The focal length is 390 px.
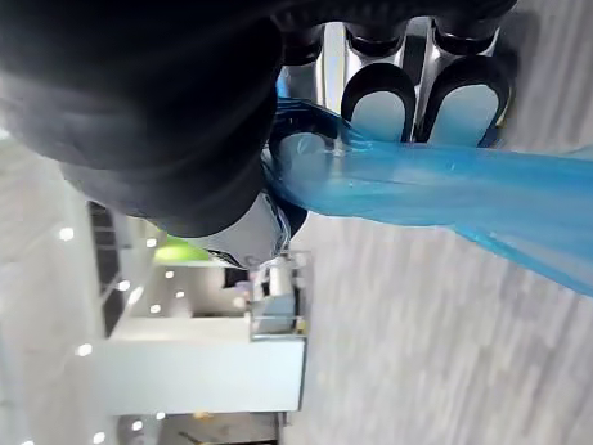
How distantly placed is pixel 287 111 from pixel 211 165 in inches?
1.63

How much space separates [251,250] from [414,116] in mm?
66

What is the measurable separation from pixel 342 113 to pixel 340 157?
0.018 meters

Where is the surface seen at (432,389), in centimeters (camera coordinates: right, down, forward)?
(50.2, 61.2, 143.5)

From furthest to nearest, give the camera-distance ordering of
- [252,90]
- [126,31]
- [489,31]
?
[489,31] > [252,90] > [126,31]

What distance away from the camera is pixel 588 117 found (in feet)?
2.695

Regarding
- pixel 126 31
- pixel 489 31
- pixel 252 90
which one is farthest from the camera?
pixel 489 31

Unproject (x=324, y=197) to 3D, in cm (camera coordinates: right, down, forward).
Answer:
(0.9, -0.8, 11.7)

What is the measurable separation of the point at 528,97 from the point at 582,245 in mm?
1091

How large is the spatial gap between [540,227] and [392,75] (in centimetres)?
5.8

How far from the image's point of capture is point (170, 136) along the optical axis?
0.218 feet

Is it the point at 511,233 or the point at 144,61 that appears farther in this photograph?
the point at 511,233

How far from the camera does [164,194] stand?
8.6cm

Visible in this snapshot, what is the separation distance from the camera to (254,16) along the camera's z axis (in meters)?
0.060

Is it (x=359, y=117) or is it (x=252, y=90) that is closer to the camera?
(x=252, y=90)

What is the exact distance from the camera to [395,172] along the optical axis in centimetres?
10.8

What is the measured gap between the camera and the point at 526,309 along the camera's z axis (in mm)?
992

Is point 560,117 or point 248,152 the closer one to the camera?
point 248,152

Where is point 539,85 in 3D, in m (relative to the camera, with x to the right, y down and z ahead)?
(0.607, -0.343, 0.956)

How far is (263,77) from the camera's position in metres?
0.072

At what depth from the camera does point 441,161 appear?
106 mm

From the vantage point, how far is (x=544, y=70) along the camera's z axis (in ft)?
3.092
